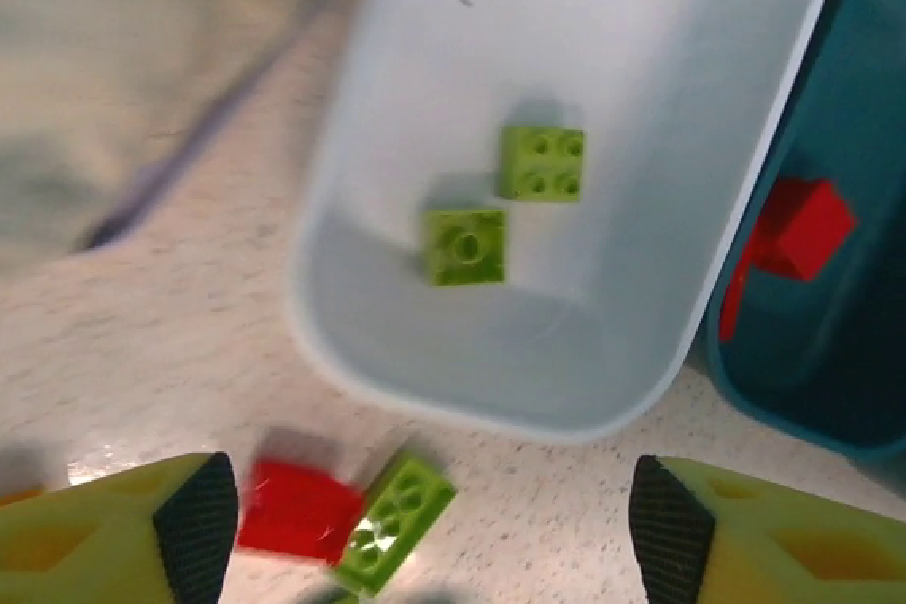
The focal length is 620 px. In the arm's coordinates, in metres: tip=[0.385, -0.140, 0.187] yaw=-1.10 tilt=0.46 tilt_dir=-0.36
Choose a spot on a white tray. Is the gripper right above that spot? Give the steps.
White tray: pixel (638, 13)
Going straight down, the gripper lands at: (309, 302)
Gap right in the image: about 0.160 m
Gap up in the image: about 0.113 m
Image right, in the arm's axes = (cos(yaw), sin(yaw)) = (cos(-1.10), sin(-1.10)) = (0.454, -0.891)
Image up, in the arm's axes = (-sin(yaw), cos(yaw)) = (0.891, 0.454)
Move = gap right * image right + gap up * image up = 0.160 * (0.454, -0.891) + 0.113 * (0.891, 0.454) = (0.173, -0.091) m
New position = tip + move = (0.385, -0.140) + (0.173, -0.091) = (0.558, -0.231) m
Length of the move = sqrt(0.173^2 + (-0.091)^2) = 0.195 m
Lined up (within 0.02 m)? 0.195 >= 0.02, so no
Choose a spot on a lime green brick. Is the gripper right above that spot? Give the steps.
Lime green brick: pixel (464, 240)
Going straight down, the gripper lands at: (309, 302)
Gap right in the image: about 0.068 m
Gap up in the image: about 0.015 m
Image right, in the arm's axes = (cos(yaw), sin(yaw)) = (cos(-1.10), sin(-1.10)) = (0.454, -0.891)
Image up, in the arm's axes = (-sin(yaw), cos(yaw)) = (0.891, 0.454)
Move = gap right * image right + gap up * image up = 0.068 * (0.454, -0.891) + 0.015 * (0.891, 0.454) = (0.044, -0.054) m
New position = tip + move = (0.385, -0.140) + (0.044, -0.054) = (0.429, -0.194) m
Length of the move = sqrt(0.044^2 + (-0.054)^2) = 0.070 m
Lined up (within 0.02 m)? 0.070 >= 0.02, so no
